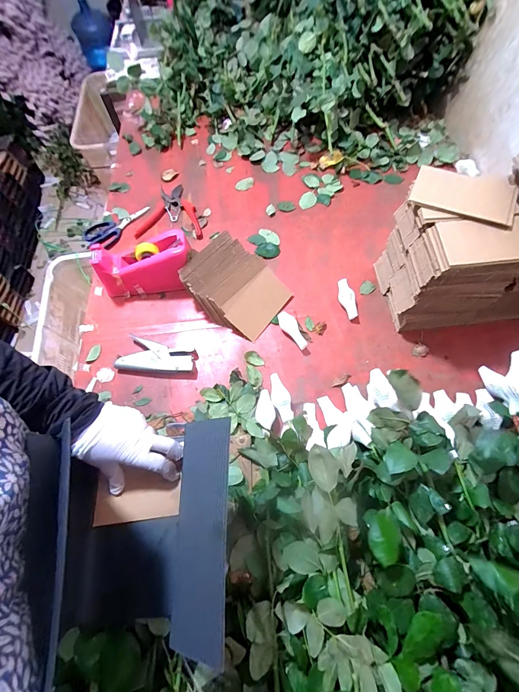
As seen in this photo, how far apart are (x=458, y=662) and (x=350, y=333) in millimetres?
472

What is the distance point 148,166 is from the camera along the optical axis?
1095 mm

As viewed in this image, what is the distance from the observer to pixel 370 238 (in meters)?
0.692

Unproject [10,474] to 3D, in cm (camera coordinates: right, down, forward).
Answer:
(-21.5, 11.1, 26.2)

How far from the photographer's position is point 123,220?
2.456ft

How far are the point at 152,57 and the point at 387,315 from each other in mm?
1235

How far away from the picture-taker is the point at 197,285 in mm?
604

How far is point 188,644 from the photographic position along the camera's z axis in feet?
0.942

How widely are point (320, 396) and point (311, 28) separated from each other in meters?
0.938

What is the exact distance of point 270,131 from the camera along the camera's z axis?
0.836 m

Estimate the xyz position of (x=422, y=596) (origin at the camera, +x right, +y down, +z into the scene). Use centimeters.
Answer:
(19.4, 29.9, 36.3)

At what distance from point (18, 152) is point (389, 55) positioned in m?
1.894

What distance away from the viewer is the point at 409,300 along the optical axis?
20.90 inches

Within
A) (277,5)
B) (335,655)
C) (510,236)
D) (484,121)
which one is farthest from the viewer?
(277,5)

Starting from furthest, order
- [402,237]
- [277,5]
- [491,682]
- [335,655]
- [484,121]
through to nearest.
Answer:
1. [277,5]
2. [484,121]
3. [402,237]
4. [335,655]
5. [491,682]

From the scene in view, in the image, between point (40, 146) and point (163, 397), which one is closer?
point (163, 397)

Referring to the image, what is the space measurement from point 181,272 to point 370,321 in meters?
0.395

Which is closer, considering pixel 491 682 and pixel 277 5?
pixel 491 682

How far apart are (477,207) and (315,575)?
57.7 centimetres

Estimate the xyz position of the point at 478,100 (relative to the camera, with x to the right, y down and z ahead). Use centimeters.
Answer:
(51.2, -57.5, 70.9)

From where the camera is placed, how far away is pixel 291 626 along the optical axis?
405 mm

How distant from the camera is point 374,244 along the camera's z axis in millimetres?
681

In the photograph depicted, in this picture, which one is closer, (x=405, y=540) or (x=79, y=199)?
(x=405, y=540)
